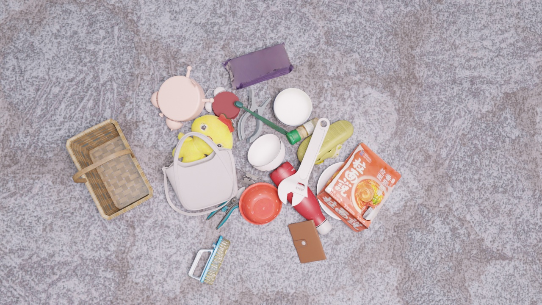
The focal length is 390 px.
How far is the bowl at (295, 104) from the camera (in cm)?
118.2
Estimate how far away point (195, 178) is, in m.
1.028
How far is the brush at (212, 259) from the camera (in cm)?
110.3
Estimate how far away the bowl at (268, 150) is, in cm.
114.4
